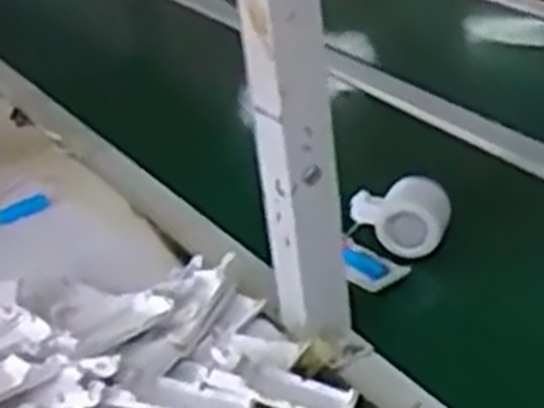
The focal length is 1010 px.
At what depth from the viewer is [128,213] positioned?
0.968 metres

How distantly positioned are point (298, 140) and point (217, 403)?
0.184 meters

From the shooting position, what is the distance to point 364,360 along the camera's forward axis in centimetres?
74.8

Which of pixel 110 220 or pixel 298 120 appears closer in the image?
pixel 298 120

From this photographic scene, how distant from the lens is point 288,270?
0.741 m

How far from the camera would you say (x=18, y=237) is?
3.165 feet

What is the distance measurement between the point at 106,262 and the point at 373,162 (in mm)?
253

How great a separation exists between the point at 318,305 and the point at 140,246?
243mm

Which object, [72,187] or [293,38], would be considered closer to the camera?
[293,38]

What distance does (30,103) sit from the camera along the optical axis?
1.348 metres

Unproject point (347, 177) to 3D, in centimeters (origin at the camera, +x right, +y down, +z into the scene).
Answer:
(6.5, -2.3, 87.2)

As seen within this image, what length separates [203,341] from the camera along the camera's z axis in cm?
75.5

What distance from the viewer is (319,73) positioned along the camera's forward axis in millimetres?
676

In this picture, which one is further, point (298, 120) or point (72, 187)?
point (72, 187)

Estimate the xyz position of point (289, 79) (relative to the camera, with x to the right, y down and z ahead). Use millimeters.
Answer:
(12, -82, 667)

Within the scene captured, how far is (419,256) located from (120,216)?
287mm

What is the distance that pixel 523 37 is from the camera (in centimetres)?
179.4

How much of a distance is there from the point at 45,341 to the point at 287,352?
0.165 metres

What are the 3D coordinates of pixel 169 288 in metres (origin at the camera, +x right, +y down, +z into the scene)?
(-0.077, 0.065, 0.792)

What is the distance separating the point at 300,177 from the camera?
27.61 inches

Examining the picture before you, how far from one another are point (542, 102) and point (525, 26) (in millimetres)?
167
